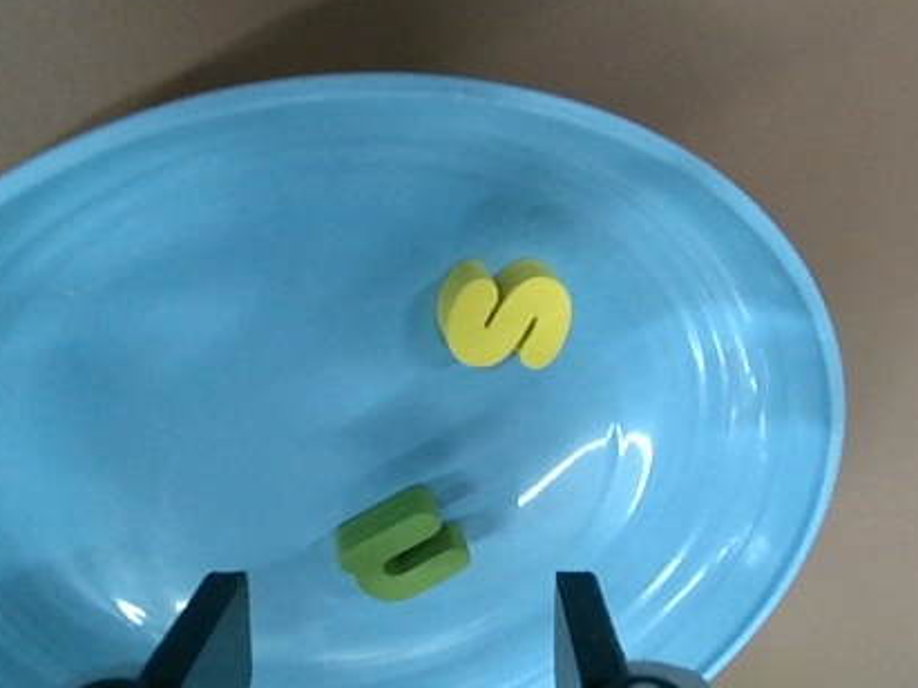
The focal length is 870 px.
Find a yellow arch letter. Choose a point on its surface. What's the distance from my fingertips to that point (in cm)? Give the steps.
Where the fingertips would meet: pixel (401, 614), depth ≈ 16.4 cm
Yellow arch letter: pixel (510, 311), depth ≈ 16.2 cm
Forward = object depth - fingertip depth = 16.2 - 16.4 = -0.2 cm
Right of the fingertips ≈ 2.0 cm
Down from the fingertips ≈ -5.8 cm
Total distance = √(forward² + right² + down²) = √((-0.2)² + 2.0² + (-5.8)²) = 6.1 cm
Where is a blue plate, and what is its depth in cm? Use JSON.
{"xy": [159, 356], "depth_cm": 15.5}
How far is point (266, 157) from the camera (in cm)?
13.6
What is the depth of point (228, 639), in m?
0.147
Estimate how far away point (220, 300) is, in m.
0.152
